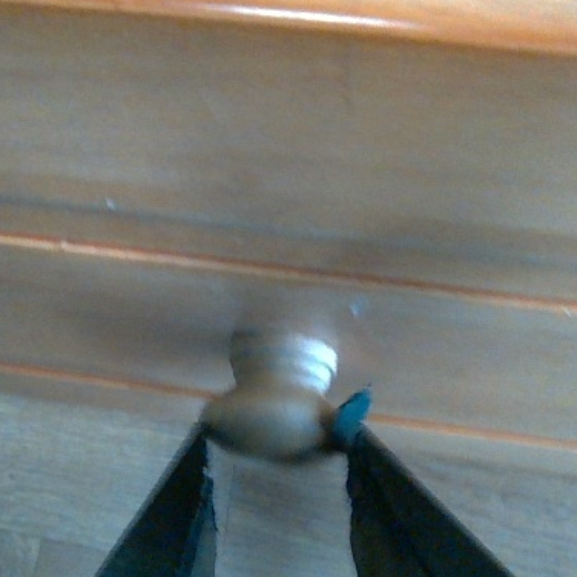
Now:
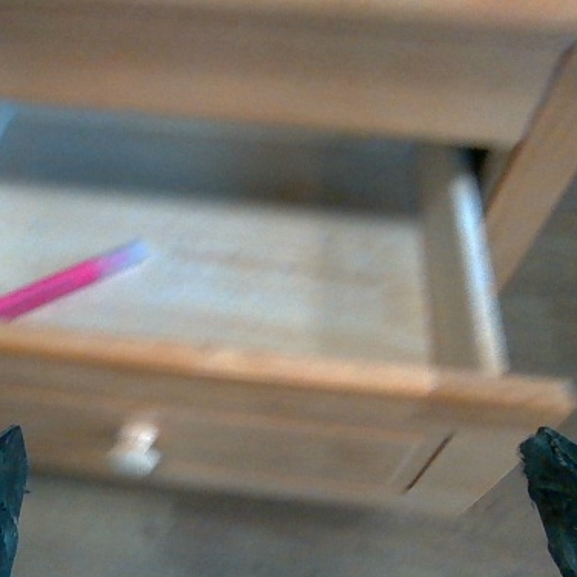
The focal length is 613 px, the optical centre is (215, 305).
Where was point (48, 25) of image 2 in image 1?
out of view
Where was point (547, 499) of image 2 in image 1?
on the gripper
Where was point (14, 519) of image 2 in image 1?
on the gripper
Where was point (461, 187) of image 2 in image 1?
out of view
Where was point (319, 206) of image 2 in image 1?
out of view
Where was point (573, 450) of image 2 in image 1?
on the gripper
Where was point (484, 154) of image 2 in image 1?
out of view
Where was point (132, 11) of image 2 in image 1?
out of view
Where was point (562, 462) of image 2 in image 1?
on the gripper
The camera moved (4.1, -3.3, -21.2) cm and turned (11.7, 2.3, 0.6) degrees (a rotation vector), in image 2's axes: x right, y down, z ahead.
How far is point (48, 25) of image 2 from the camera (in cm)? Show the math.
Match in image 1: out of view, so can't triangulate
Depth ≈ 30.6 cm
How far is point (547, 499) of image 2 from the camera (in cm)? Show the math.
Match in image 1: it moves with the camera, so can't triangulate
Depth ≈ 9.4 cm
